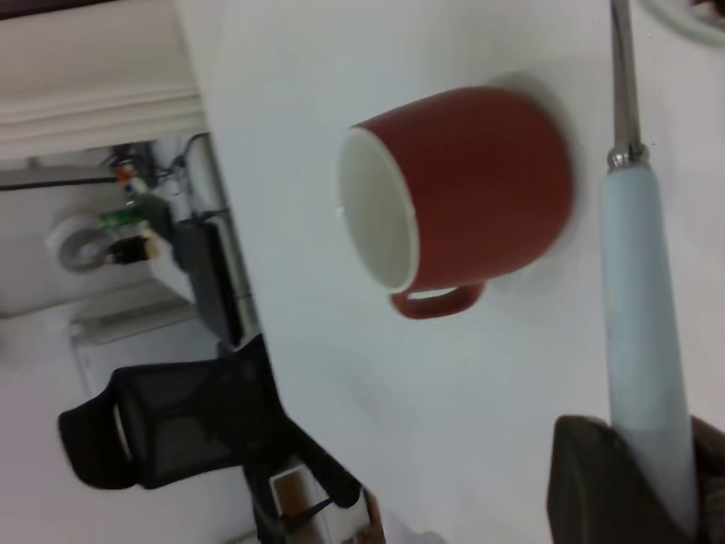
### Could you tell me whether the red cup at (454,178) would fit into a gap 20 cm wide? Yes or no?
Yes

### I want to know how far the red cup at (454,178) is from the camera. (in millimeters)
Approx. 288 mm

